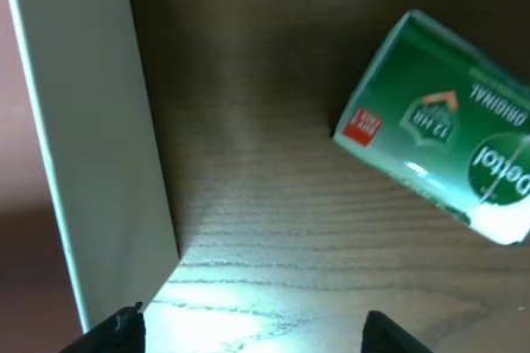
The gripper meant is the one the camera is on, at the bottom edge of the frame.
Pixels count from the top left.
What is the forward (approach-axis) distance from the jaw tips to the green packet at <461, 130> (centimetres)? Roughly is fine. 7
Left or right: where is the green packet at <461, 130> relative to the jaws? right
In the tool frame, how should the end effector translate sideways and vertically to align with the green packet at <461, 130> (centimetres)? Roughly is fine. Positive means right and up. (8, 4)
